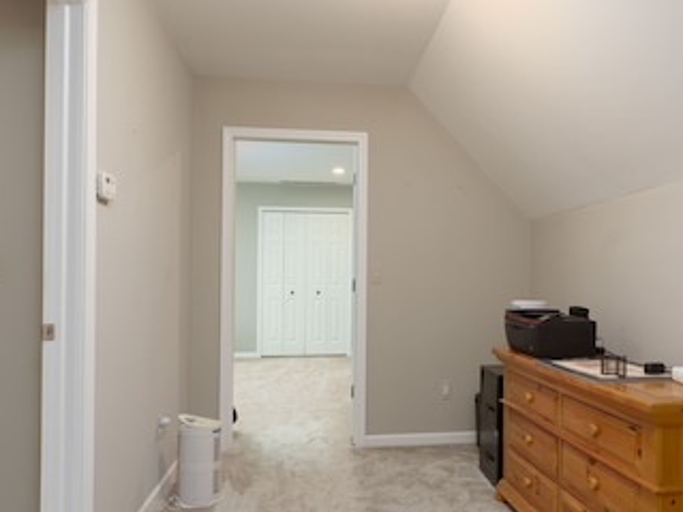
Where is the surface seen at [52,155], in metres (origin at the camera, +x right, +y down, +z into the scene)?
(-0.93, -0.33, 2.04)

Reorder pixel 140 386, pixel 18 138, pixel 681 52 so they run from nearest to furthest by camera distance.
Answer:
1. pixel 681 52
2. pixel 18 138
3. pixel 140 386

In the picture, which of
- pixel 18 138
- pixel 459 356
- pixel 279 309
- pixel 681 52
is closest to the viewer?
pixel 681 52

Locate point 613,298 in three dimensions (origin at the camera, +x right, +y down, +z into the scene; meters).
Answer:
(1.40, 0.22, 2.77)

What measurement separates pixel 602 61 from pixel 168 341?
2.53 m

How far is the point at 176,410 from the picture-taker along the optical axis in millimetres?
3445

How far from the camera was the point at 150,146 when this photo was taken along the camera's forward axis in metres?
2.87

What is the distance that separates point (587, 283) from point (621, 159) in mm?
816

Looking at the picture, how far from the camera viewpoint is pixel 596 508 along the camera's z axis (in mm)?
1941

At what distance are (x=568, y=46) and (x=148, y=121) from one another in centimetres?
191

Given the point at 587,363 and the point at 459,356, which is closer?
the point at 587,363

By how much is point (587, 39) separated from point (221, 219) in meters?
2.51

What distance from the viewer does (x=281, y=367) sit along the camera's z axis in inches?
279

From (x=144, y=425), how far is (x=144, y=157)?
1218 millimetres

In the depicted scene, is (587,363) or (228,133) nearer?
(587,363)

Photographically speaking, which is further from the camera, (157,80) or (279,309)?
(279,309)

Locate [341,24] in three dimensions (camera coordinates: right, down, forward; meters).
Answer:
(0.02, -1.18, 2.99)

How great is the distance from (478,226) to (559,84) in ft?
5.09

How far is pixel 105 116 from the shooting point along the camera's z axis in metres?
2.29

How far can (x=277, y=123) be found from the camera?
3865 millimetres

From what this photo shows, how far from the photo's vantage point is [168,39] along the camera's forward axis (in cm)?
322

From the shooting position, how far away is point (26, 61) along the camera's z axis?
2216 millimetres

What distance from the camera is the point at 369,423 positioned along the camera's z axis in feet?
12.5
